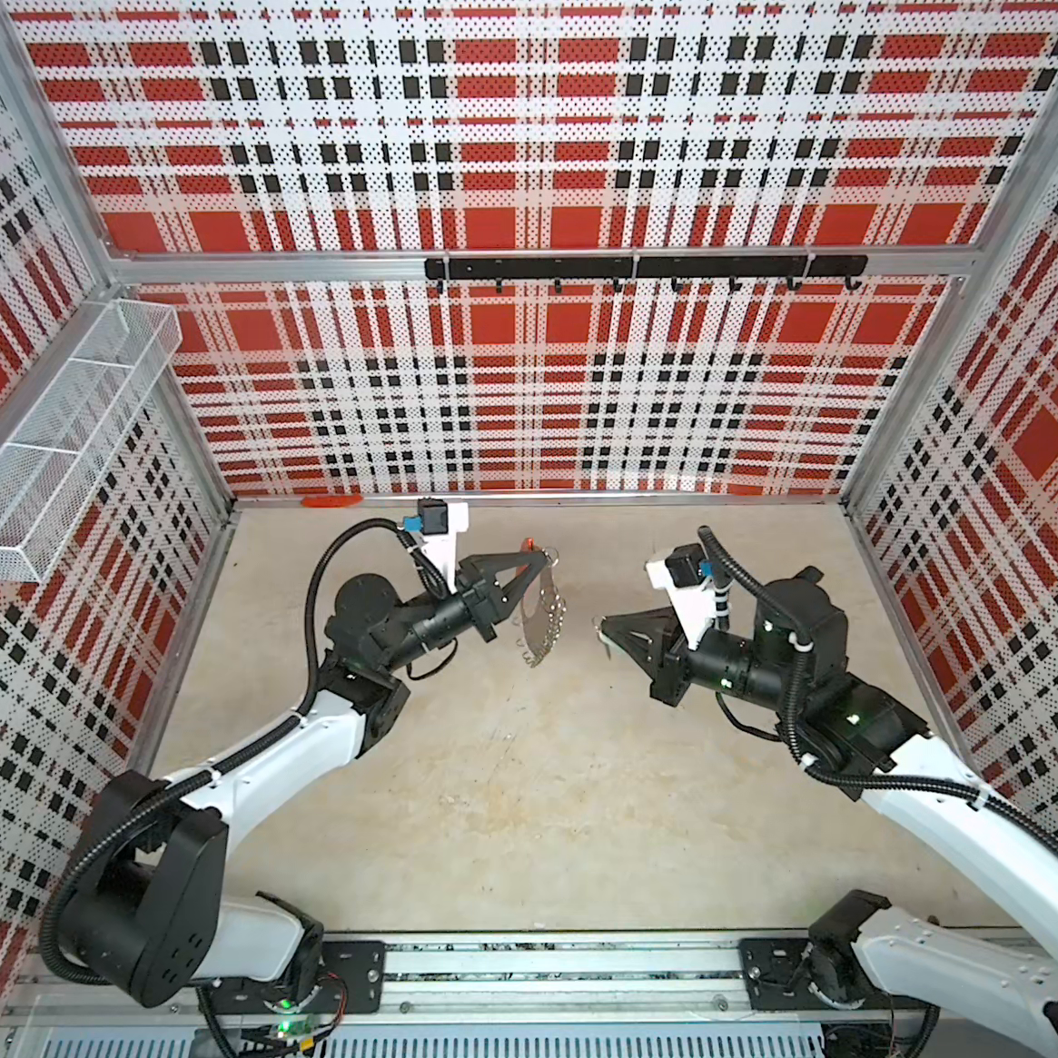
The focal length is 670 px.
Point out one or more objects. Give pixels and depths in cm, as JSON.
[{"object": "aluminium base rail", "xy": [485, 1010], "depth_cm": 73.8}, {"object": "white wire mesh basket", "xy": [51, 467], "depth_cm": 75.8}, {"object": "black hook rail", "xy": [497, 270], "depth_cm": 90.9}]
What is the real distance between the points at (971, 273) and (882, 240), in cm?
13.3
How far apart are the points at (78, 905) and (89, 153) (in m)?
0.87
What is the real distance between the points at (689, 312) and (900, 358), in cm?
35.5
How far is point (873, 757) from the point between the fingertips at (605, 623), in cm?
27.5
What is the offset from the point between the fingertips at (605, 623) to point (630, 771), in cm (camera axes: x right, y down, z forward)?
6.4, 22.0, 20.7
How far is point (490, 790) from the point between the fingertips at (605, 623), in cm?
33.2
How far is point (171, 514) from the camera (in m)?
1.13
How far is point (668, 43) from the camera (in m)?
0.74
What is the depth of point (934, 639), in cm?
105.0
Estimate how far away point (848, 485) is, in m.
1.25
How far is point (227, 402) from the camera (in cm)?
112.2
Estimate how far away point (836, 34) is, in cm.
74.0
